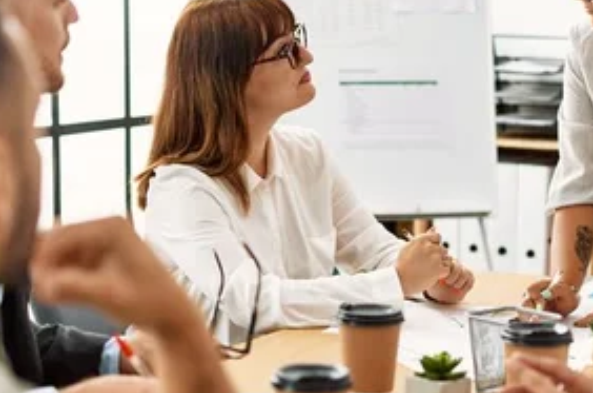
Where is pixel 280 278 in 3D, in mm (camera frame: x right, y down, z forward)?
(-27, 144, 2424)

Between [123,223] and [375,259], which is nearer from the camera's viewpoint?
[123,223]

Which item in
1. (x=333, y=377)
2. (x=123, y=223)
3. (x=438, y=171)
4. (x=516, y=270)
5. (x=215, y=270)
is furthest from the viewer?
(x=516, y=270)

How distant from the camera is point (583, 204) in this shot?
272 centimetres

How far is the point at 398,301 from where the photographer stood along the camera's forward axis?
2.30m

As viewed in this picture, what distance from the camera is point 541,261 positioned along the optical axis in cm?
458

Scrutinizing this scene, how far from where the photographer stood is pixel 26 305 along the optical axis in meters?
2.00

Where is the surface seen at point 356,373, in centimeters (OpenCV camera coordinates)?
(8, 23, 180)

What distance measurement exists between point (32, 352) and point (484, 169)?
7.09ft

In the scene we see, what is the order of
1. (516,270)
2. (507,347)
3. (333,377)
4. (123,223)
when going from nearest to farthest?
(123,223)
(333,377)
(507,347)
(516,270)

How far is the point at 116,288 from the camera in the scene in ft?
3.44

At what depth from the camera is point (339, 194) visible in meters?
2.74

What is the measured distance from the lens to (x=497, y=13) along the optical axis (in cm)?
500

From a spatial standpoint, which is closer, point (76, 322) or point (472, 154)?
point (76, 322)

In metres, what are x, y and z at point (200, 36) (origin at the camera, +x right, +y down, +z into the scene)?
(-0.17, -0.29, 2.50)

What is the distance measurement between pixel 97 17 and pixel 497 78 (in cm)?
134

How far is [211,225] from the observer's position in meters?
2.35

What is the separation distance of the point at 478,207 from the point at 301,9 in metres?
0.75

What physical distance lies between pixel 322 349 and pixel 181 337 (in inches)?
42.7

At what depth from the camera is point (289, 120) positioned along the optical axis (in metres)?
3.75

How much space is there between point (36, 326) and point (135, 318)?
111 centimetres

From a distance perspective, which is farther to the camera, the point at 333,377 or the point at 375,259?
the point at 375,259

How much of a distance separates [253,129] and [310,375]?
1073 millimetres
